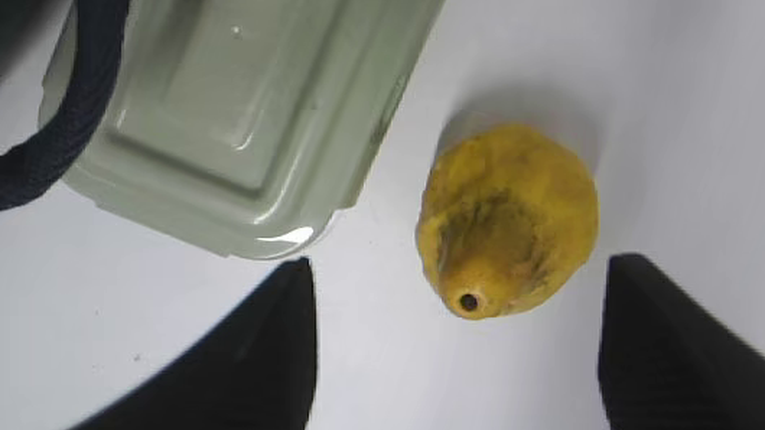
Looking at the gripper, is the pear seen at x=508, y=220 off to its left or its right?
The pear seen at x=508, y=220? right.
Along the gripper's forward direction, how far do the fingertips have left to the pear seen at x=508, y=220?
About 0.102 m.
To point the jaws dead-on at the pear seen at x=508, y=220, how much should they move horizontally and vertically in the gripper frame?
Move the gripper 0.018 m right and 0.043 m down.
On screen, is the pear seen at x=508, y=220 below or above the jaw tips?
In the picture, the pear seen at x=508, y=220 is above the jaw tips.
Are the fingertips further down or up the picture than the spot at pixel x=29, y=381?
The fingertips are further up in the picture.
